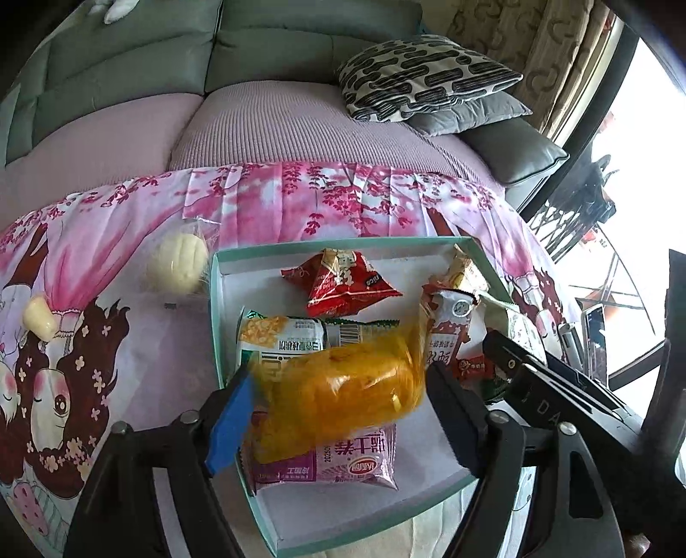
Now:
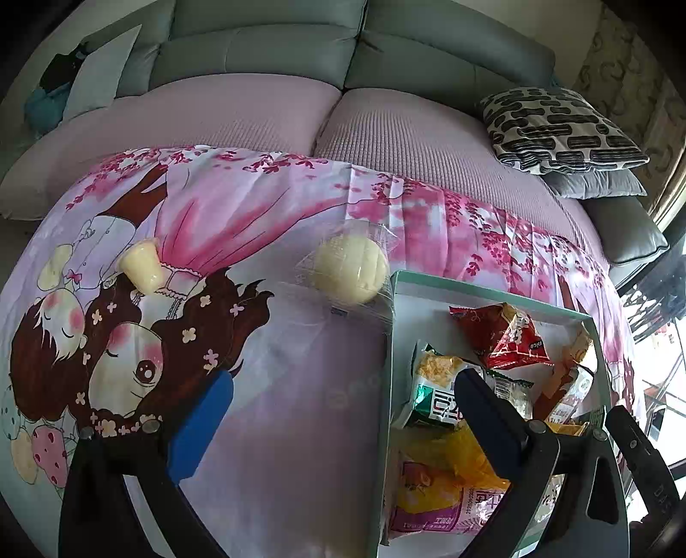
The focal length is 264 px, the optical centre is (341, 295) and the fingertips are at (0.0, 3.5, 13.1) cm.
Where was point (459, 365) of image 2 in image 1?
[286, 323]
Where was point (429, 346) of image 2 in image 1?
[253, 312]
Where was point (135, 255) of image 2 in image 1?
[31, 311]
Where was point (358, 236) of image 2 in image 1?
[171, 235]
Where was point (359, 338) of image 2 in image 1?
[197, 323]
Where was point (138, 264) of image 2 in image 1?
[35, 317]
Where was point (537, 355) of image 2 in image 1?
[378, 290]
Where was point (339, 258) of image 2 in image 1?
[156, 259]
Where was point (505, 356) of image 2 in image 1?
[332, 300]
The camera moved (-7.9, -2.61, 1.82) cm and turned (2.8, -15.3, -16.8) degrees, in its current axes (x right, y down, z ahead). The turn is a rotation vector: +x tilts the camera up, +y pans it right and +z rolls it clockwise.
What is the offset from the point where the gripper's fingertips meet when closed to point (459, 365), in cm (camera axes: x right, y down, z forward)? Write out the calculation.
Same point in image 1: (286, 323)
Lens distortion: too large to triangulate
Estimated depth ≈ 16.8 cm
Right of the camera ≈ 8.3 cm
Down from the camera ≈ 5.0 cm
Offset = (right, down, depth) - fingertips = (8.3, 5.0, 16.8) - (0.0, 3.5, 13.1) = (8.3, 1.5, 3.7) cm
If I closed now, would that point be between the fingertips? no
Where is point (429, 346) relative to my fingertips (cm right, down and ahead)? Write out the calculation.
Same point in image 1: (253, 312)
Lens distortion: too large to triangulate
Estimated depth ≈ 17.7 cm
Right of the camera ≈ 6.2 cm
Down from the camera ≈ 3.6 cm
Offset = (right, down, depth) - fingertips = (6.2, 3.6, 17.7) - (0.0, 3.5, 13.1) = (6.2, 0.1, 4.6) cm
If I closed now, would that point be between the fingertips? no
